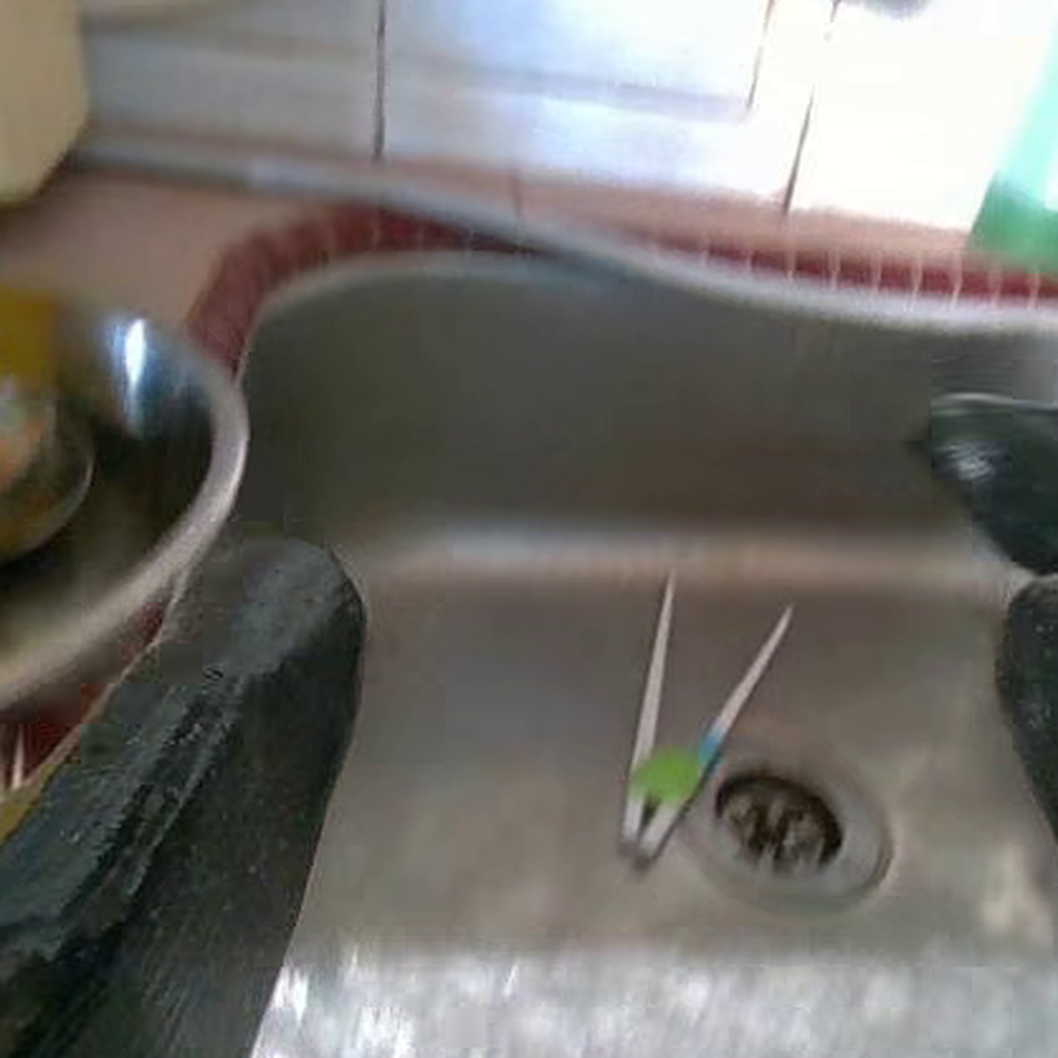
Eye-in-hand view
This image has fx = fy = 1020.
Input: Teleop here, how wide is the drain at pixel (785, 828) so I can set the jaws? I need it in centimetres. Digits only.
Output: 7.2
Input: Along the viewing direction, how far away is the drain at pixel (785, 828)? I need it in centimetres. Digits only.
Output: 39.5
